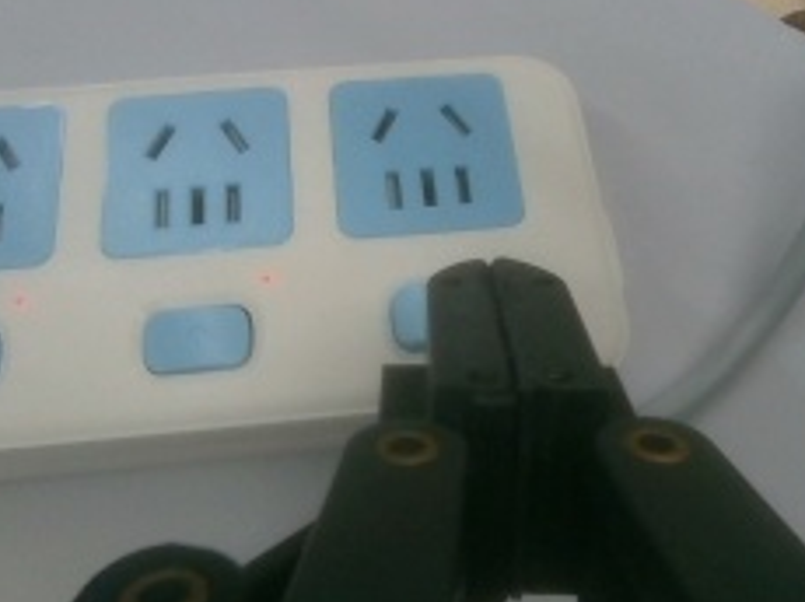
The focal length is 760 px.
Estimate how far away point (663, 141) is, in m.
0.184
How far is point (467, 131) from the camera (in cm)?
14.7
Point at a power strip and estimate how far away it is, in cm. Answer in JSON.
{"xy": [50, 281], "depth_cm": 13.2}
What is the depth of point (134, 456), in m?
0.136
